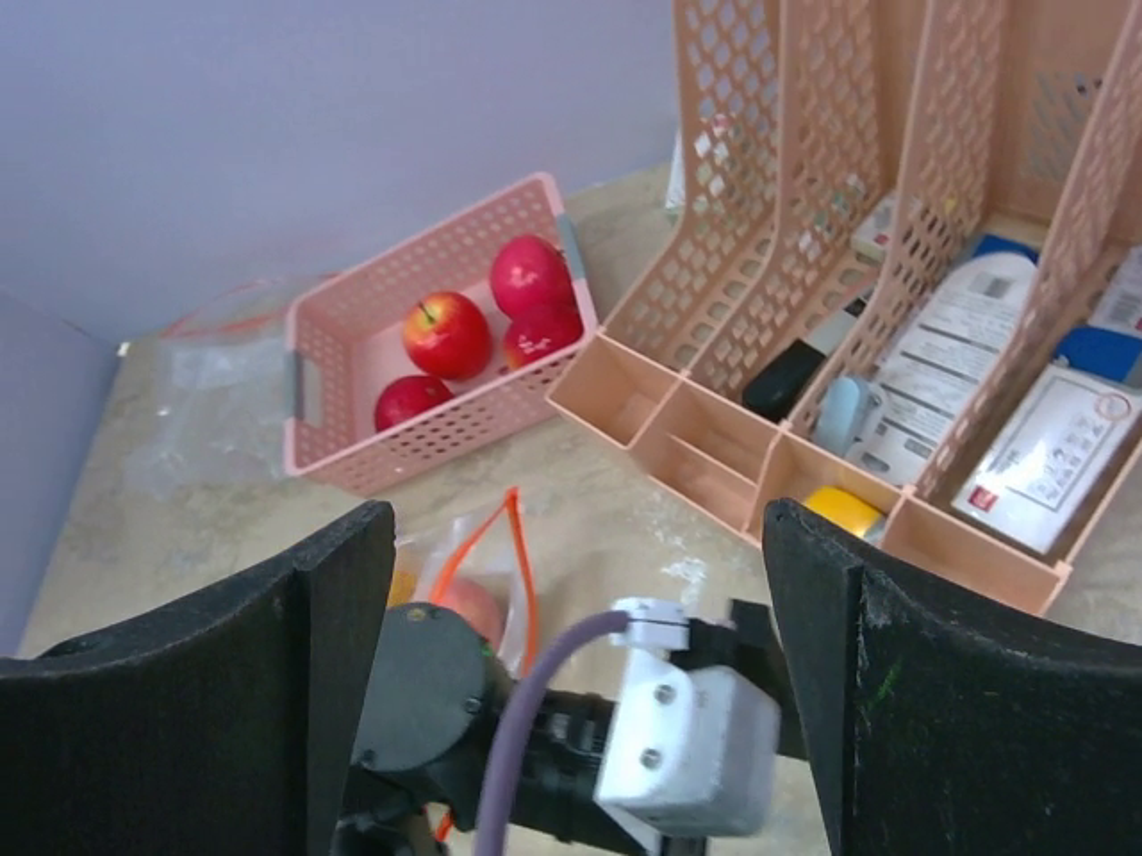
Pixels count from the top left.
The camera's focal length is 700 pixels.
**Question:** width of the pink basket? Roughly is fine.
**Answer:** ~29 centimetres

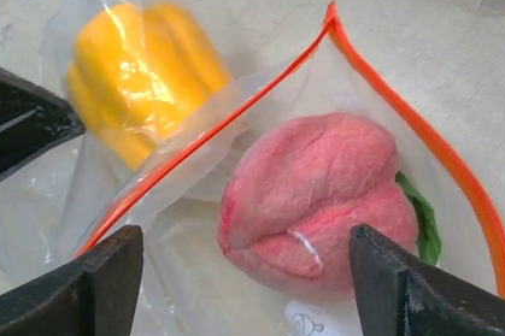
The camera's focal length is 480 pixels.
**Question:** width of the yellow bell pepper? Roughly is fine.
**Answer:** ~7 centimetres

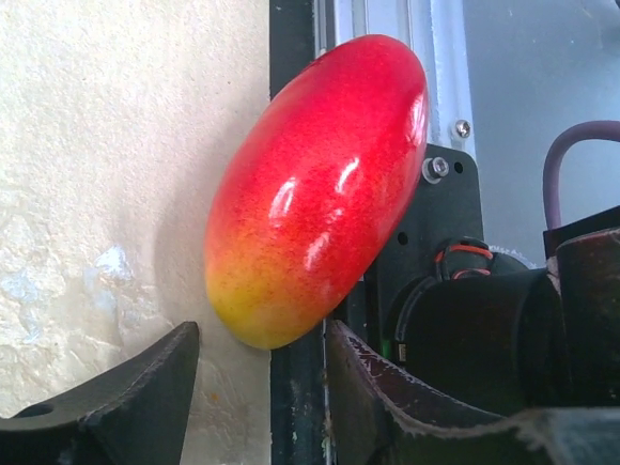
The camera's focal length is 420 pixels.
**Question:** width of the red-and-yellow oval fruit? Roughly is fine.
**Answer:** ~5 centimetres

